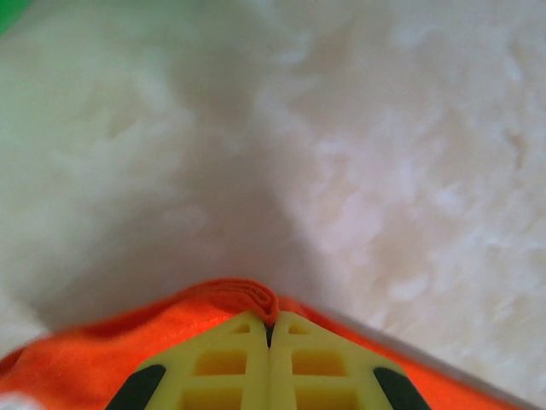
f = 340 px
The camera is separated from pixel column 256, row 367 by 2.5 inches.
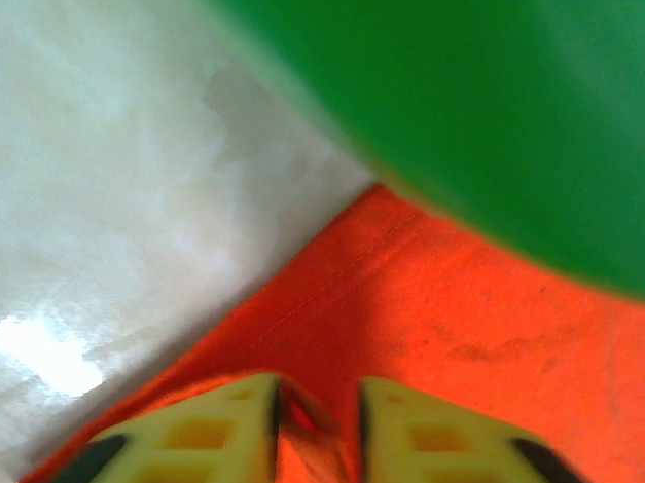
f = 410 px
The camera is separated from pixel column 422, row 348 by 5.9 inches.
